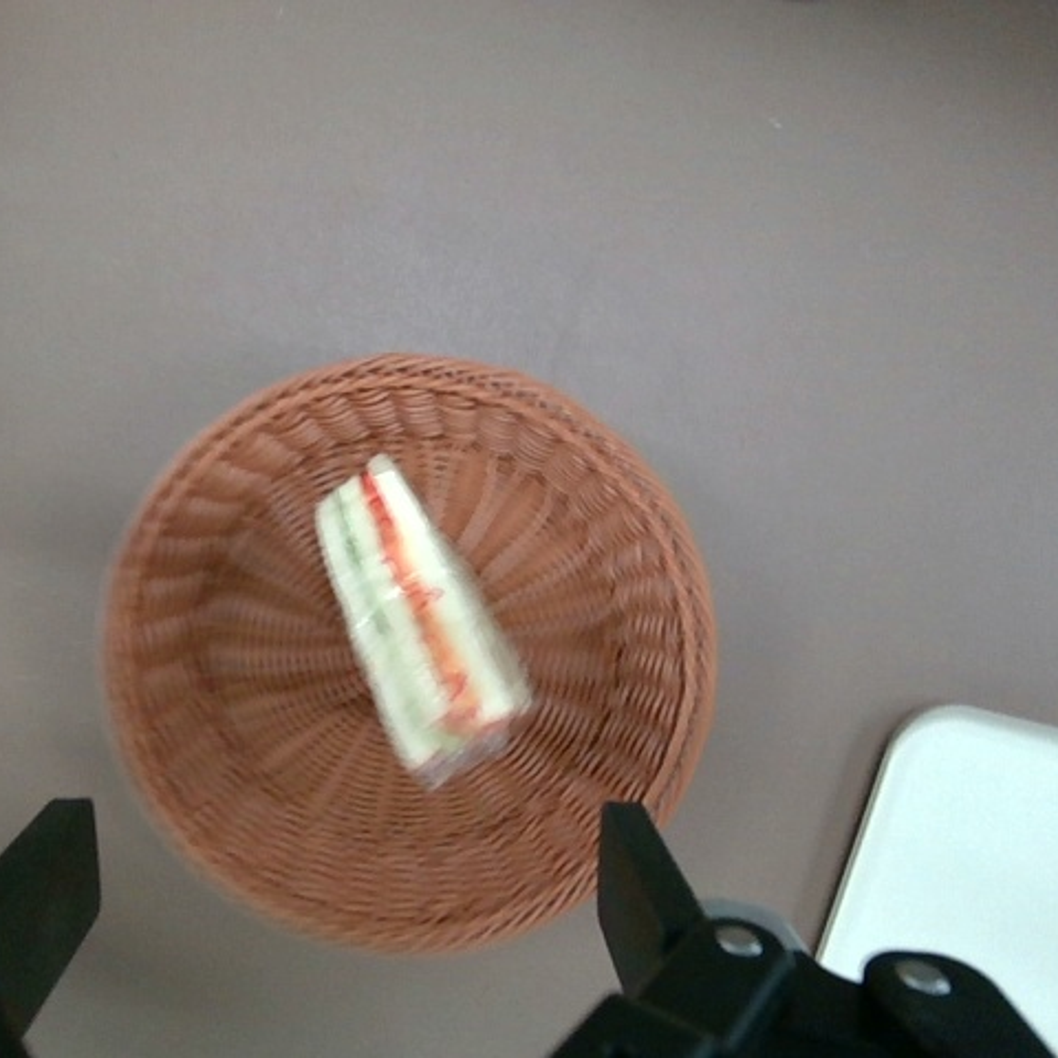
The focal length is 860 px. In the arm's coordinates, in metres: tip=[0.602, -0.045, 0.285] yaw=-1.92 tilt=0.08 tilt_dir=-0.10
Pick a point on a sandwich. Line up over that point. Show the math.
Sandwich: at (419, 622)
Going straight down, the gripper lands at: (395, 625)
Gap right in the picture ≈ 0.010 m
Gap up in the picture ≈ 0.002 m
Picture right, in the arm's axes = (cos(yaw), sin(yaw)) = (cos(-1.92), sin(-1.92)) = (-0.342, -0.940)
Picture up, in the arm's axes = (-sin(yaw), cos(yaw)) = (0.940, -0.342)
Move = gap right × picture right + gap up × picture up = 0.010 × (-0.342, -0.940) + 0.002 × (0.940, -0.342) = (-0.002, -0.010) m
New position = tip + move = (0.602, -0.045) + (-0.002, -0.010) = (0.600, -0.055) m
Length of the move = √((-0.002)² + (-0.010)²) = 0.010 m
Lined up already (within 0.02 m)? 0.010 < 0.02, so yes
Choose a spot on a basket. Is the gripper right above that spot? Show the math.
Basket: at (214, 730)
Going straight down, the gripper lands at: (395, 625)
Gap right in the picture ≈ -0.101 m
Gap up in the picture ≈ -0.074 m
Picture right, in the arm's axes = (cos(yaw), sin(yaw)) = (cos(-1.92), sin(-1.92)) = (-0.342, -0.940)
Picture up, in the arm's axes = (-sin(yaw), cos(yaw)) = (0.940, -0.342)
Move = gap right × picture right + gap up × picture up = -0.101 × (-0.342, -0.940) + (-0.074) × (0.940, -0.342) = (-0.035, 0.120) m
New position = tip + move = (0.602, -0.045) + (-0.035, 0.120) = (0.567, 0.075) m
Length of the move = √((-0.035)² + 0.120²) = 0.125 m
Lined up (within 0.02 m)? 0.125 ≥ 0.02, so no
